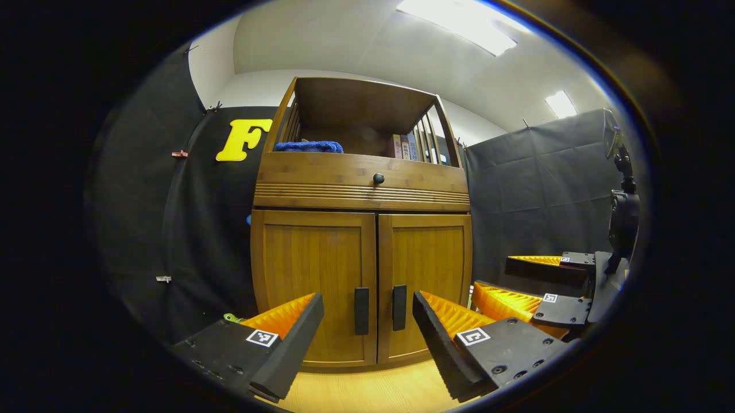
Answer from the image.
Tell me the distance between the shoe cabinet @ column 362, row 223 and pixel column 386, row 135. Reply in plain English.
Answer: A string stretched from the shoe cabinet @ column 362, row 223 to pixel column 386, row 135 would measure 71.5 cm.
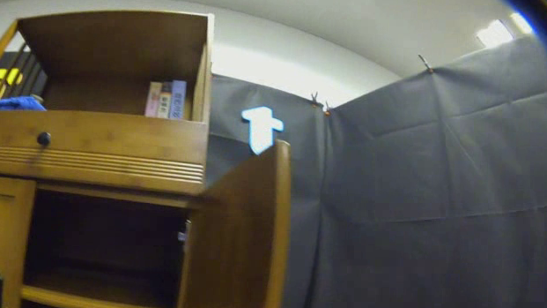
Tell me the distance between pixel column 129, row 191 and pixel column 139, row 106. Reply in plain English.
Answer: A string stretched from pixel column 129, row 191 to pixel column 139, row 106 would measure 56.9 cm.
